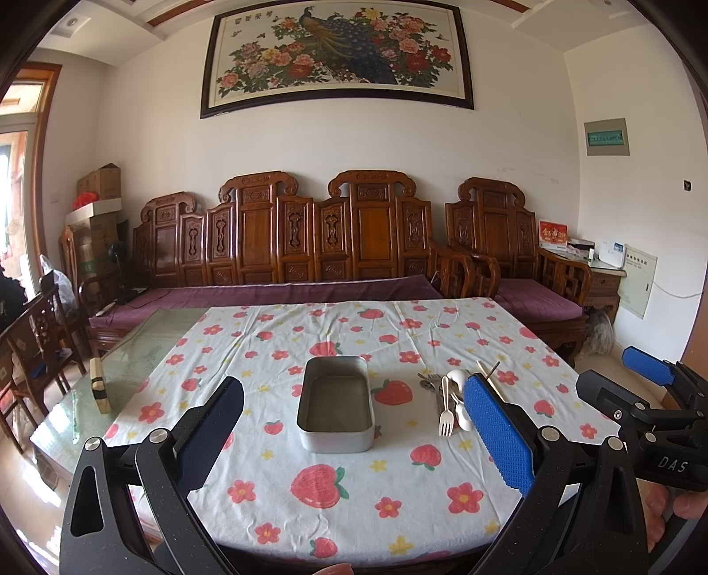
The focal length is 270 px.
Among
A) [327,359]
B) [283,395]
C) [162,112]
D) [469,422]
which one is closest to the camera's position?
[469,422]

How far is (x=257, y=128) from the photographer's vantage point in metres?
1.38

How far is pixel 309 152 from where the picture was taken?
1.46 meters

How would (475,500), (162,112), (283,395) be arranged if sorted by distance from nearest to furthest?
1. (475,500)
2. (283,395)
3. (162,112)

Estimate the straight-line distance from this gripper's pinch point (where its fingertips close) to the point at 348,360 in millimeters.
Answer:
438

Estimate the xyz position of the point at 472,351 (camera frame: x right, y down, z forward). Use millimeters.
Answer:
(309, 130, 650)

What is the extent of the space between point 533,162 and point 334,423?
204.7cm

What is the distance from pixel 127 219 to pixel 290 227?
1.41 meters

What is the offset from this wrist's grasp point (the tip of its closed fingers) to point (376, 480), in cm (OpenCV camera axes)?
(3.4, 22.6, 20.4)

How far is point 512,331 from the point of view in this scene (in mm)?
733

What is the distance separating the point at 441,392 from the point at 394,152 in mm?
1452

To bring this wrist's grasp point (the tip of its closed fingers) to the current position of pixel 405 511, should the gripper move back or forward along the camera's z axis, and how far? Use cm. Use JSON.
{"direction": "forward", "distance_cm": 15.0}

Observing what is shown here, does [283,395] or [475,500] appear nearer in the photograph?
[475,500]

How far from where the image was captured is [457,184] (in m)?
1.53

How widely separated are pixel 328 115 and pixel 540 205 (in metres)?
1.58

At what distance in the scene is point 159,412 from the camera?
0.42m

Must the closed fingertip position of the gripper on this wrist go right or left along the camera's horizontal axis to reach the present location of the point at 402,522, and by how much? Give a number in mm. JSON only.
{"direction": "right", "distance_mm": 64}

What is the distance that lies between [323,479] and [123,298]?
5.730 ft

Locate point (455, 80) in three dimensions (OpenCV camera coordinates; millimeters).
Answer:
(668, -1444, 1250)

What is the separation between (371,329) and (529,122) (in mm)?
1915

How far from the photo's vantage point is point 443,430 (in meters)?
0.41

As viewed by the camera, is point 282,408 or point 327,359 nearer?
point 282,408

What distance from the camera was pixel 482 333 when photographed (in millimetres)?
730

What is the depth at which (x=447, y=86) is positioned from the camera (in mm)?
1272

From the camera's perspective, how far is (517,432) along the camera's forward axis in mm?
69

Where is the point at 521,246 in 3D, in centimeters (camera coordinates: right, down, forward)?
(112.4, -36.7, 155.4)

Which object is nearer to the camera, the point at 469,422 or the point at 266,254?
the point at 469,422
